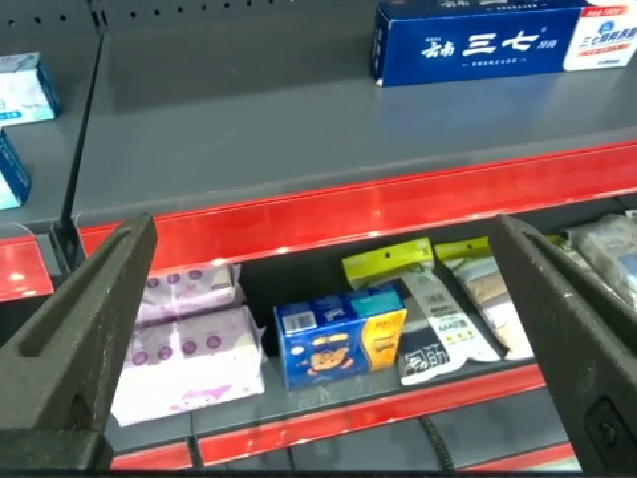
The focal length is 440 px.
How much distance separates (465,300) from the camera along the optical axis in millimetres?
728

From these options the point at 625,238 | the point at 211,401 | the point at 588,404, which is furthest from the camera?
the point at 625,238

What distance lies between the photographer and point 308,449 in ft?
3.10

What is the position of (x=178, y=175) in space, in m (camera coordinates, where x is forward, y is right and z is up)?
(0.292, -0.095, 0.043)

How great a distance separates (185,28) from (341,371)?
48.1 cm

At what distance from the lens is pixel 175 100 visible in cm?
37.1

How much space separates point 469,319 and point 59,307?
2.223 ft

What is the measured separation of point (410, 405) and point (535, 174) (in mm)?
435

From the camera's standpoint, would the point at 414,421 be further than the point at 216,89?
Yes

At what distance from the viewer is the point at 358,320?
54.2 cm

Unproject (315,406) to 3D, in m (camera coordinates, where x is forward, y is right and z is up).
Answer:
(0.611, -0.005, -0.237)

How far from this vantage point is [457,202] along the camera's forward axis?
1.038 feet

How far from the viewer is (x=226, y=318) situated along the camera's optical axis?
0.60 m

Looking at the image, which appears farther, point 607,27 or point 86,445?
point 607,27

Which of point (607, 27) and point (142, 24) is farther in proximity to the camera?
point (142, 24)

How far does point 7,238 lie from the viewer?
0.858ft

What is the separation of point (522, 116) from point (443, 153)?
0.290 ft

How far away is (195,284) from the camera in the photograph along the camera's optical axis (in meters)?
0.65

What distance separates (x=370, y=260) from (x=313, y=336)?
257 millimetres

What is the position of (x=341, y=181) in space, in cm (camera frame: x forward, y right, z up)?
(29.2, 1.5, 3.8)

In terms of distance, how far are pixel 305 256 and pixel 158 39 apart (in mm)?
444

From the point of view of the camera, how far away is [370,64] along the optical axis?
0.40 meters

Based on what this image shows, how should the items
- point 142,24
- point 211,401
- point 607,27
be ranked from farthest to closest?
1. point 211,401
2. point 142,24
3. point 607,27
